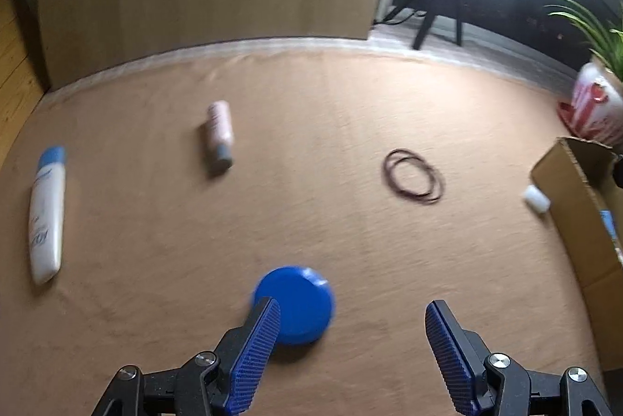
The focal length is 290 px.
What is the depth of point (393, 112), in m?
0.289
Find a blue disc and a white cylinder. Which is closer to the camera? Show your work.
Blue disc: at (303, 294), depth ≈ 16.8 cm
White cylinder: at (533, 195), depth ≈ 26.2 cm
Depths: 16.8 < 26.2
Answer: blue disc
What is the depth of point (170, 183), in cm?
20.0
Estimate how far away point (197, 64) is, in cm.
28.2
